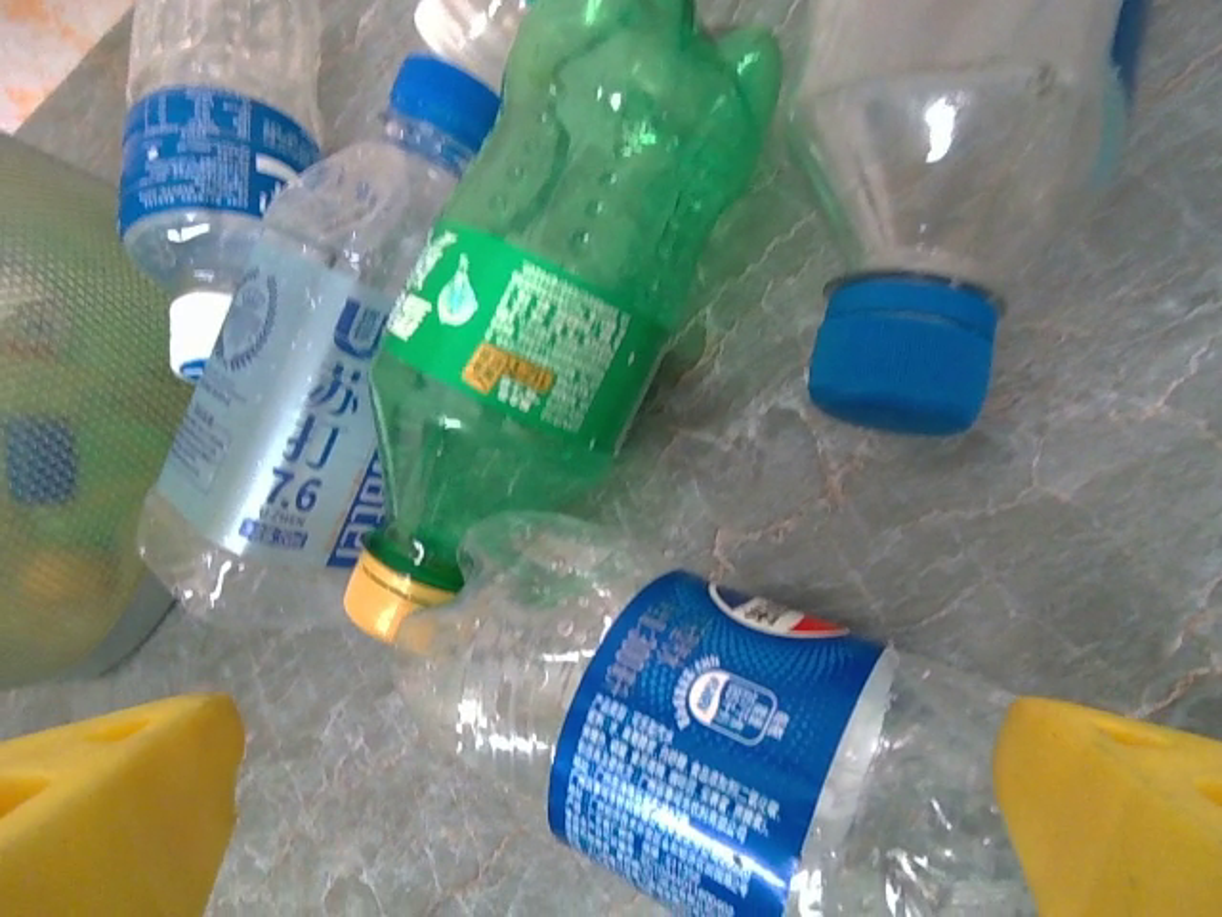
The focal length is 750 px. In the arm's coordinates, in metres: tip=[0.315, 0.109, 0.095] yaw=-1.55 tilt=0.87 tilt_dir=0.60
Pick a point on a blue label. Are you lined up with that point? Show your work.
Blue label: at (726, 736)
Where the gripper would land if lowered vertically: (714, 714)
Gap right in the picture ≈ 0.001 m
Gap up in the picture ≈ -0.003 m
Picture right, in the arm's axes = (cos(yaw), sin(yaw)) = (cos(-1.55), sin(-1.55)) = (0.021, -1.000)
Picture up, in the arm's axes = (-sin(yaw), cos(yaw)) = (1.000, 0.021)
Move = gap right * picture right + gap up * picture up = 0.001 * (0.021, -1.000) + (-0.003) * (1.000, 0.021) = (-0.003, -0.001) m
New position = tip + move = (0.315, 0.109) + (-0.003, -0.001) = (0.312, 0.108) m
Length of the move = sqrt((-0.003)^2 + (-0.001)^2) = 0.003 m
Lined up (within 0.02 m)? 0.003 < 0.02, so yes
